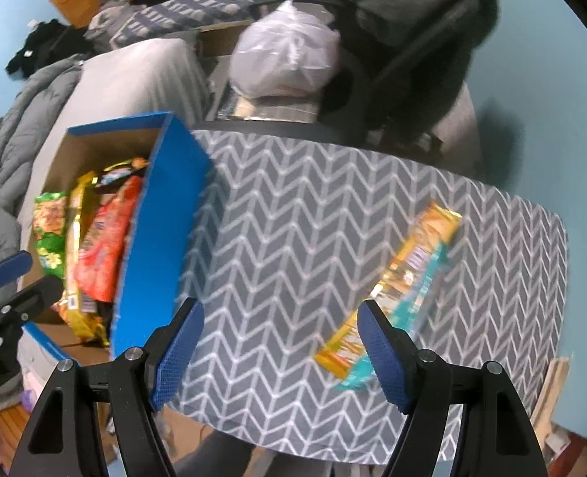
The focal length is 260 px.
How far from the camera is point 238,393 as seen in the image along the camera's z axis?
252mm

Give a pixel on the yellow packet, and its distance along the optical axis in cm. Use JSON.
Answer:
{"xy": [390, 289], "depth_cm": 23.4}

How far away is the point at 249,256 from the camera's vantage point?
0.931ft

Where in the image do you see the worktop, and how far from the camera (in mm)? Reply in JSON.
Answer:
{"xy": [291, 218], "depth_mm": 289}

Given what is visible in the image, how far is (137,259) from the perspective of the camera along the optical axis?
19.6cm

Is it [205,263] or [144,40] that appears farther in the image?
[144,40]

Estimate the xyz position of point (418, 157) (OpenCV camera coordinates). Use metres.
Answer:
(0.453, -0.288, 0.809)

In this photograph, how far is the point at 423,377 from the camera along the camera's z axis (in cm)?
6.4

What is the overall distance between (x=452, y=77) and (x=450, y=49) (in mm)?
68

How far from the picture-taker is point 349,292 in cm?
26.7

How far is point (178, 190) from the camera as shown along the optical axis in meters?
0.250

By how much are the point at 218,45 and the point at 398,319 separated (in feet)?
5.315

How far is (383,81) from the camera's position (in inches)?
11.51

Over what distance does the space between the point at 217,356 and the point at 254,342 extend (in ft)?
0.160

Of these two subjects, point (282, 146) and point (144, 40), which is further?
point (144, 40)

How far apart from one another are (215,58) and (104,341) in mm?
1614

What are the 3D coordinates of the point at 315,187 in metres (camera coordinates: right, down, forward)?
(0.025, -0.059, 0.294)

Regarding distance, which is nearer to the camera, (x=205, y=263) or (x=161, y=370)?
(x=161, y=370)

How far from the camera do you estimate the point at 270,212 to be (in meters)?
0.292
